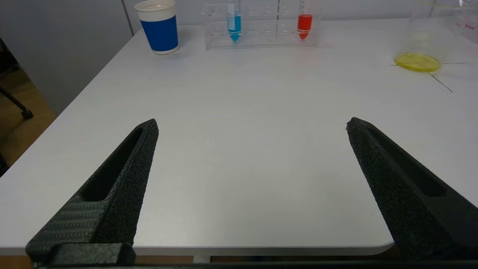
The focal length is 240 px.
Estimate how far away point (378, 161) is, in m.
0.10
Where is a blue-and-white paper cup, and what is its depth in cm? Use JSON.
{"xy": [165, 42], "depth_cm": 49.7}
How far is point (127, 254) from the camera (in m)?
0.06
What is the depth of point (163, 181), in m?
0.27
